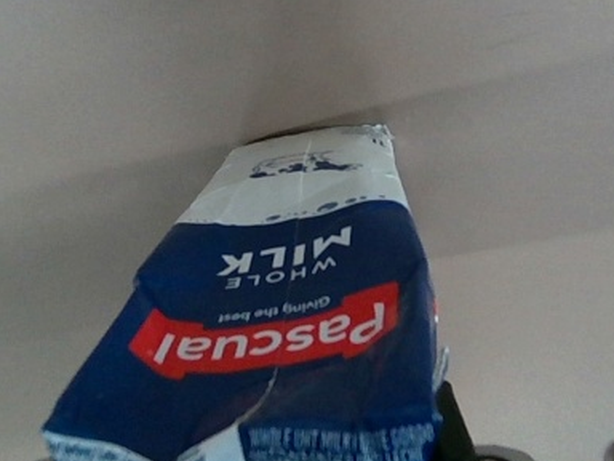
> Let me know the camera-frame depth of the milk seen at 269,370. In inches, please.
Approximately 4.8 inches.
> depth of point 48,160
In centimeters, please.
About 30.1 centimeters from the camera.
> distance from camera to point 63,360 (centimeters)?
It's about 36.9 centimeters away.
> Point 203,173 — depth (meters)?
Approximately 0.297 meters.
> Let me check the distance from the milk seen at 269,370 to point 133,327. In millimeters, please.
Close to 39 millimeters.
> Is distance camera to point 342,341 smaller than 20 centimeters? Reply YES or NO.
YES
